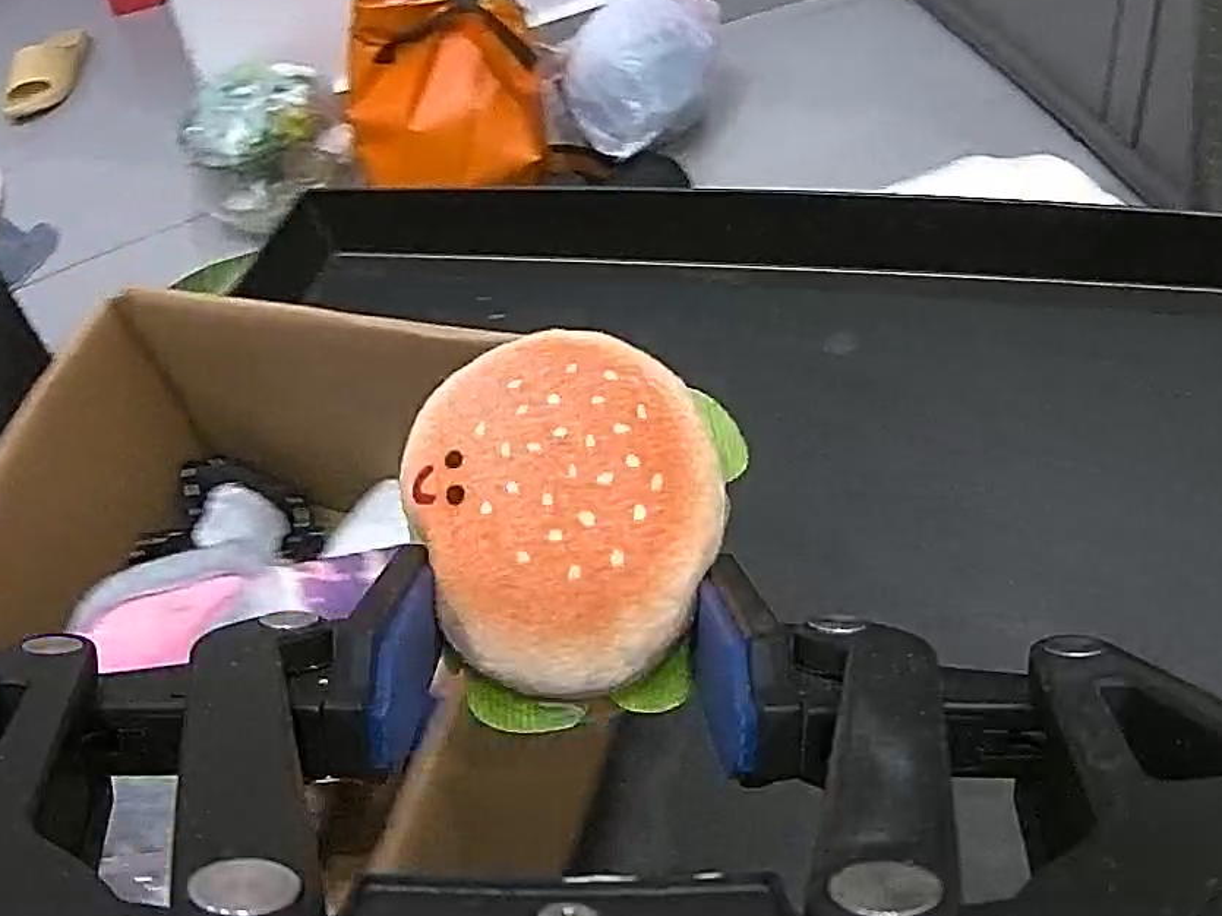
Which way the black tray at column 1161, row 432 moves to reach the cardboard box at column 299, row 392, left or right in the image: left.
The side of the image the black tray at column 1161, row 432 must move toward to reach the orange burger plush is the left.
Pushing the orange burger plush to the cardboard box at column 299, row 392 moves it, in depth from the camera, farther
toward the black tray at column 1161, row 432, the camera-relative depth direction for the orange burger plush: farther
